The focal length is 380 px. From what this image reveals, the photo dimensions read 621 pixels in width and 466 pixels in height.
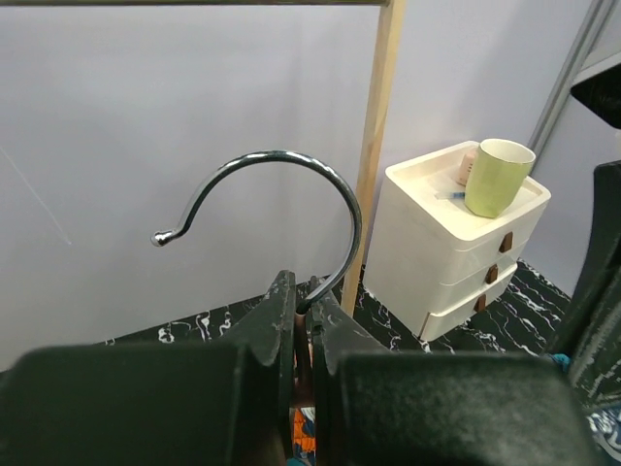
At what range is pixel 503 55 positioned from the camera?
2.278ft

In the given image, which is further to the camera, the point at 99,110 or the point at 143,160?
the point at 143,160

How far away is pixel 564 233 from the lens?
884 mm

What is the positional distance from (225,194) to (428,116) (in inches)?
15.82

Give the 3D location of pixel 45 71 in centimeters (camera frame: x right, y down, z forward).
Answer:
(-29.5, -18.3, 41.3)

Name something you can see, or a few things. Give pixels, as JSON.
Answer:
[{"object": "metal hook", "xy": [291, 160]}]

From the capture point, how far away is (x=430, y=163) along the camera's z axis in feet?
2.38

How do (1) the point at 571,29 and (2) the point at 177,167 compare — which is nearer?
(2) the point at 177,167

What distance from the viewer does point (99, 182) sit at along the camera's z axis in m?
0.51

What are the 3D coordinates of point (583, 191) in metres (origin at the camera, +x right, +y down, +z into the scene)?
(0.598, -0.099, 0.823)

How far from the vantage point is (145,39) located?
436 mm

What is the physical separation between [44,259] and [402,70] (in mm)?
623

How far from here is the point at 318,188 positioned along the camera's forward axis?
0.69 m

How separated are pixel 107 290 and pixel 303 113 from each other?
1.419 feet

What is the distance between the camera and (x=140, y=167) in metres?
0.52

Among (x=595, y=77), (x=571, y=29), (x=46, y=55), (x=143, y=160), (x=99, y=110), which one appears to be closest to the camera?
(x=595, y=77)

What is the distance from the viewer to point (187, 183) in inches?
22.38

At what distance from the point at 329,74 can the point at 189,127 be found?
220mm
